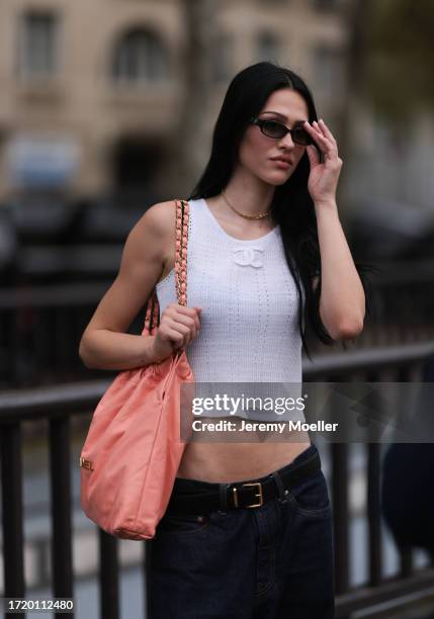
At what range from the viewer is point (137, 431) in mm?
5059

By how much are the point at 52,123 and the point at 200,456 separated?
56.8 m

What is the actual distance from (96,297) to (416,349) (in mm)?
7232

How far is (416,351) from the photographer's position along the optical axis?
9.11 m

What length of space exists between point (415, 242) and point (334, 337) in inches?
1368

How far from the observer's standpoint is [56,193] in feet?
203

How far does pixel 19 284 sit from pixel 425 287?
4722mm

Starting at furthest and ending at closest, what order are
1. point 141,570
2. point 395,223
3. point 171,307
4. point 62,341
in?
point 395,223, point 62,341, point 141,570, point 171,307

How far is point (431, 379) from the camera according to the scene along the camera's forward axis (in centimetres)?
613

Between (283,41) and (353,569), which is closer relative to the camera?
(353,569)

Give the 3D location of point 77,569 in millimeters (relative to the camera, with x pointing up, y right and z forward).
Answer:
(-1274, -683, 11469)

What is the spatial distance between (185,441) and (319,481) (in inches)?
18.1

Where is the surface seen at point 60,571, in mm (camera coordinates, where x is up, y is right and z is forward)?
(-809, -483, 7230)

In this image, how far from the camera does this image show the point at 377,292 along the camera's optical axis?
18.5 m

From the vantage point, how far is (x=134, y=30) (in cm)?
6372

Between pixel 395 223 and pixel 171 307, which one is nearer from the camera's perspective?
pixel 171 307

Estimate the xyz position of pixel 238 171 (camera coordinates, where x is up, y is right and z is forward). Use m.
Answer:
(0.32, 0.05, 5.46)

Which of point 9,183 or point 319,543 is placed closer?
point 319,543

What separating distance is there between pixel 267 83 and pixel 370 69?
44.5m

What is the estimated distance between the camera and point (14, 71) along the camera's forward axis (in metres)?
59.9

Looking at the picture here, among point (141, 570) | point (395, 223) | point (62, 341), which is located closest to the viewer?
point (141, 570)

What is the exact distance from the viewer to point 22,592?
22.9ft

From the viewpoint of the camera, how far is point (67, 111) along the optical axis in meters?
61.8
